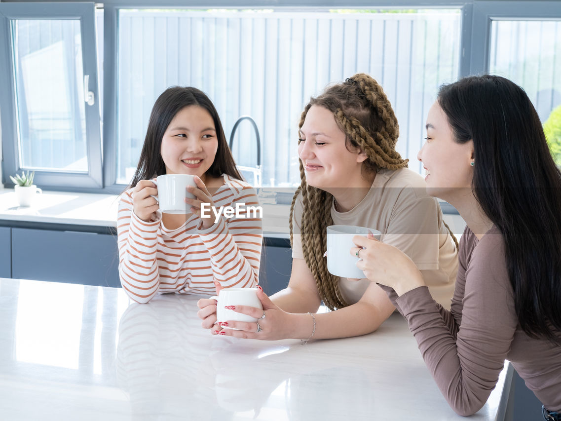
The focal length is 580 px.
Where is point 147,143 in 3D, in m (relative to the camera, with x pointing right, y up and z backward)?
(-0.39, 0.20, -1.70)

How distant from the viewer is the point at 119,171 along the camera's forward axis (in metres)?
3.43

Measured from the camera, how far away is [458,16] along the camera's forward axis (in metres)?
2.91

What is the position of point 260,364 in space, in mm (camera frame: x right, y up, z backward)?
(-35, -276, -1037)

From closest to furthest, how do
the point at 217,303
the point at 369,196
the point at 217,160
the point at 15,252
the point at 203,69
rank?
the point at 217,303 → the point at 369,196 → the point at 217,160 → the point at 15,252 → the point at 203,69

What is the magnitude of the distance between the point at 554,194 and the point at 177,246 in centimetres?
100

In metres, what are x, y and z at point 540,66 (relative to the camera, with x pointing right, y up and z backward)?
(1.29, 0.72, -2.88)

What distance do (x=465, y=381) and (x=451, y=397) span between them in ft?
0.10

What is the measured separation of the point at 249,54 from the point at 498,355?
2.60m

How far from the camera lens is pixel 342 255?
41.8 inches

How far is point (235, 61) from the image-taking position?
3221 millimetres

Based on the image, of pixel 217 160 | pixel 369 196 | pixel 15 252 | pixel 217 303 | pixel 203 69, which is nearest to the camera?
pixel 217 303

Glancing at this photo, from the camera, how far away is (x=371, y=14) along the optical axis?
3.02 m

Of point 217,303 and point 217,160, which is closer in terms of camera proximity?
point 217,303

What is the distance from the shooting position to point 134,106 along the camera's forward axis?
336 cm

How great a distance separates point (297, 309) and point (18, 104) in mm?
2766

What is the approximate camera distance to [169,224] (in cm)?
166

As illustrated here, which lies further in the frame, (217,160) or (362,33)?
(362,33)

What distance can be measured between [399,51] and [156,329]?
2304 millimetres

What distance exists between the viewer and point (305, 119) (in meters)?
1.48

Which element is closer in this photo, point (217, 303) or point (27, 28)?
point (217, 303)

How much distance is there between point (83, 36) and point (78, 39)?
0.12 metres

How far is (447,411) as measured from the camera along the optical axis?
89 cm
